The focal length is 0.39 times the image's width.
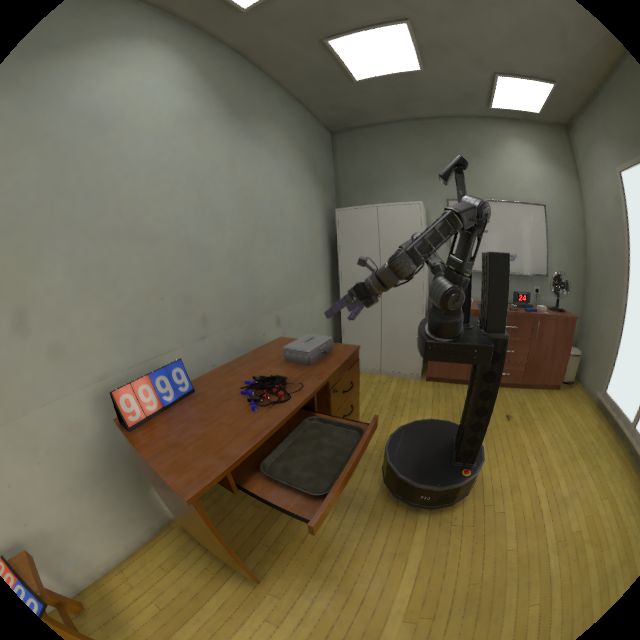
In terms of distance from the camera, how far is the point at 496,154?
1.779 metres

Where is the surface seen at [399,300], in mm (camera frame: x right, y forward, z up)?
(780, 2333, 191)

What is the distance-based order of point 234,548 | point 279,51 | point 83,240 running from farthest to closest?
1. point 279,51
2. point 234,548
3. point 83,240

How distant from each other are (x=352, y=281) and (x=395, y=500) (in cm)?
201.6

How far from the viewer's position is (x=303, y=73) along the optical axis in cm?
136.6

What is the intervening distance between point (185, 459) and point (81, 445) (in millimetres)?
575

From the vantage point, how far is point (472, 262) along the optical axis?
695 millimetres

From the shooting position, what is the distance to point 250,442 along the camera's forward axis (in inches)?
25.53

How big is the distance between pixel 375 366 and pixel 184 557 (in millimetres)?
2422

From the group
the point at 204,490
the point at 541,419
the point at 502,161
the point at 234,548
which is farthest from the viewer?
the point at 502,161

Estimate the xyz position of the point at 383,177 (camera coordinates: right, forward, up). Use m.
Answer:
(0.739, 2.479, 1.658)

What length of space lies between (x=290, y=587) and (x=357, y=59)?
3288 mm

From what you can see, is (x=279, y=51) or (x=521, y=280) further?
(x=521, y=280)

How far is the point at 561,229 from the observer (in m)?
1.631

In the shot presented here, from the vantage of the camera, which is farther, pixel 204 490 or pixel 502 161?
pixel 502 161

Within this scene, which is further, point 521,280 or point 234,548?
point 521,280

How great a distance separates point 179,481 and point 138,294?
776mm

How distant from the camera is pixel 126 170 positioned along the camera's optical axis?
0.688m

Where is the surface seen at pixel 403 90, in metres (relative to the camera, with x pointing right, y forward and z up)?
(0.813, 1.562, 2.235)

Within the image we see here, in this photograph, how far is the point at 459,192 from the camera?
81.0 centimetres

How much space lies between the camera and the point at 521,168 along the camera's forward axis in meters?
1.683

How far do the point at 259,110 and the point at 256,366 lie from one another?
1.856 m

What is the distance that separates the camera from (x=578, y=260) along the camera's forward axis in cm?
159.2
